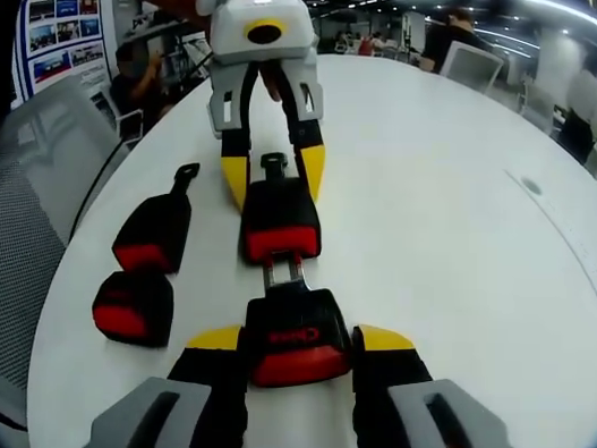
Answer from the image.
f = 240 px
(1) Which is at less depth: the spot at pixel (129, 95) or the spot at pixel (244, 109)?
Solution: The spot at pixel (244, 109)
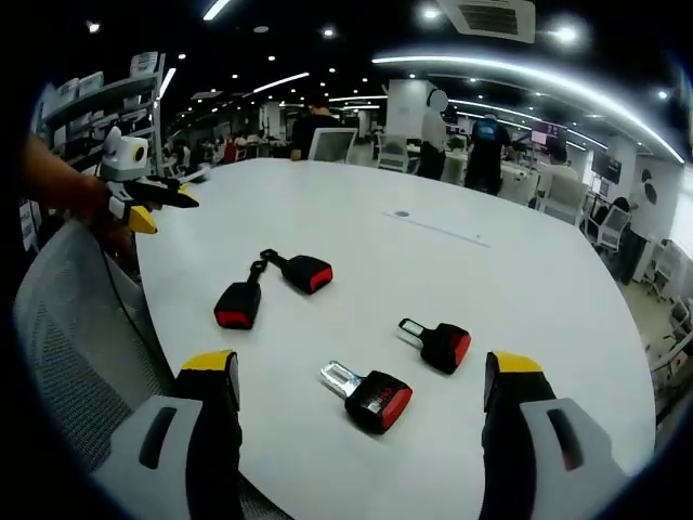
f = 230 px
(2) Which is at less depth: the spot at pixel (339, 348) or the spot at pixel (403, 394)?
Solution: The spot at pixel (403, 394)
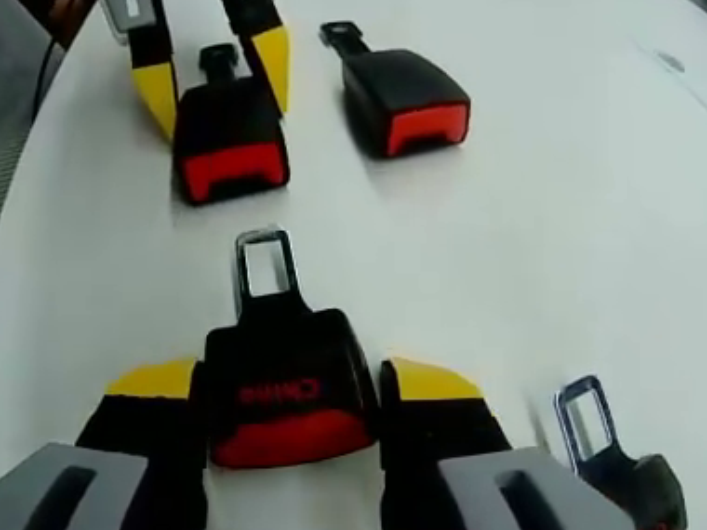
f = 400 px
(3) Which is at less depth: the spot at pixel (253, 270) or the spot at pixel (350, 382)?
Solution: The spot at pixel (350, 382)
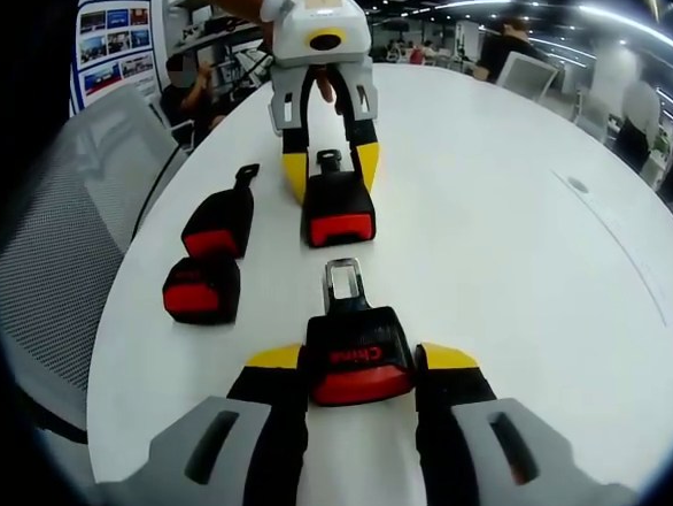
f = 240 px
(4) Which is at less depth: the spot at pixel (300, 300) or the spot at pixel (339, 160)?
Solution: The spot at pixel (300, 300)
